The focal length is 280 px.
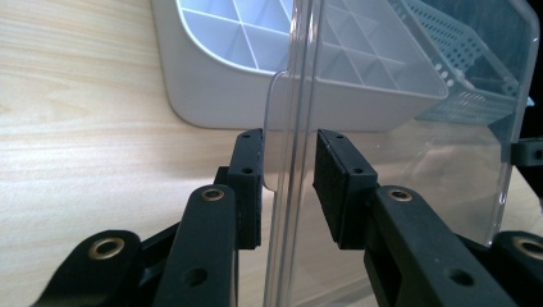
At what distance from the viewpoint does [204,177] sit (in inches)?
8.30

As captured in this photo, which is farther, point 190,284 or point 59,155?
point 59,155

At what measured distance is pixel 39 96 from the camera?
182 millimetres

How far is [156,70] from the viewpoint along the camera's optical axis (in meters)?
0.24

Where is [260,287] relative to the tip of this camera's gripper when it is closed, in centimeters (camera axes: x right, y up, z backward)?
(-1.7, -9.0, -7.8)

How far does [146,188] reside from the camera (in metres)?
0.19

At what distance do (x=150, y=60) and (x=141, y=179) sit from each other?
11.3 cm

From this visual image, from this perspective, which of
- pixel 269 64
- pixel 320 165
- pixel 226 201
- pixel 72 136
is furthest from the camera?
pixel 269 64

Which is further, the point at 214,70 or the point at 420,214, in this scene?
the point at 214,70

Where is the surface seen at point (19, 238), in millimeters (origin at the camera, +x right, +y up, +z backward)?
(-131, -44, -144)

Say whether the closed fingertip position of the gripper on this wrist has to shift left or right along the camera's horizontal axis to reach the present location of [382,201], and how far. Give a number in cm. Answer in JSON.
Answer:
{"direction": "right", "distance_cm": 1.9}

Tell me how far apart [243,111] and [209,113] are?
26 mm

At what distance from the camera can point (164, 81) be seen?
9.23 inches

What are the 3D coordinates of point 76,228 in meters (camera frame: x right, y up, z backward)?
(-0.111, -0.043, -0.157)

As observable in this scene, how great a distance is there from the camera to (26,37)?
19.7cm

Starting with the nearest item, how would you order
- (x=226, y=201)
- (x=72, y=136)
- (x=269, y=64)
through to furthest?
(x=226, y=201) < (x=72, y=136) < (x=269, y=64)

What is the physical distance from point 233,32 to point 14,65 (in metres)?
0.15

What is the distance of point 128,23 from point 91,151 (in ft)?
0.44

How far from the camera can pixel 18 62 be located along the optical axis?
0.611ft

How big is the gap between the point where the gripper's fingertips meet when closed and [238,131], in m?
0.14

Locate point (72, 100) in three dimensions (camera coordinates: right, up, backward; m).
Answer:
(-0.138, 0.037, -0.191)

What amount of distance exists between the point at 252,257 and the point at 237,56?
0.17 metres

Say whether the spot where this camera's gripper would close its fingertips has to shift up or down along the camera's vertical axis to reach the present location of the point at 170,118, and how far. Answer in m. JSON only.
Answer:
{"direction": "up", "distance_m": 0.030}

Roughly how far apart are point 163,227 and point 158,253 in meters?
0.12

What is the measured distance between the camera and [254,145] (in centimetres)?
9.9

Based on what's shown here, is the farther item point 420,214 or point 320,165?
point 320,165

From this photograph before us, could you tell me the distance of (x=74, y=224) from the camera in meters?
0.16
